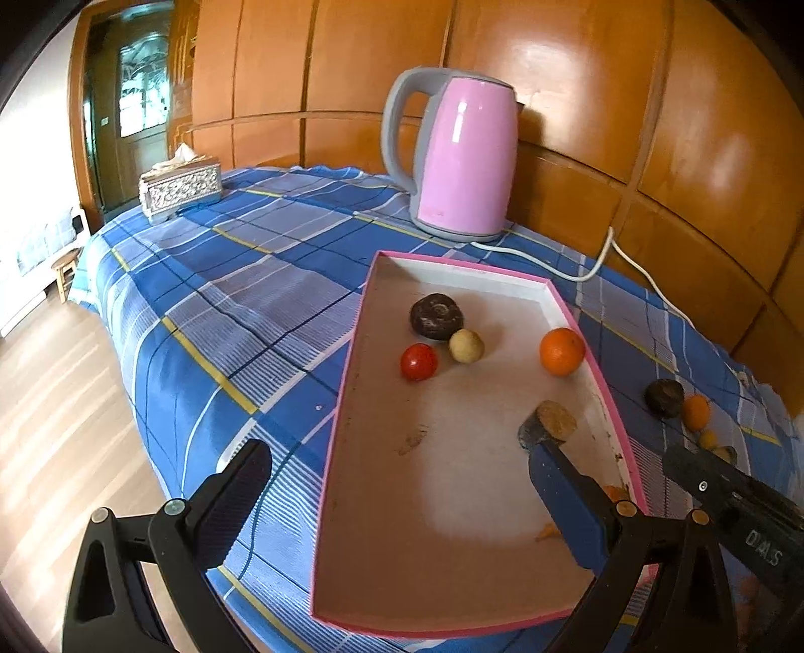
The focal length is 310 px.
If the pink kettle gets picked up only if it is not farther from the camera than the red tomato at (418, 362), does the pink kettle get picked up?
No.

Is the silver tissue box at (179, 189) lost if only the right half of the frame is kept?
Yes.

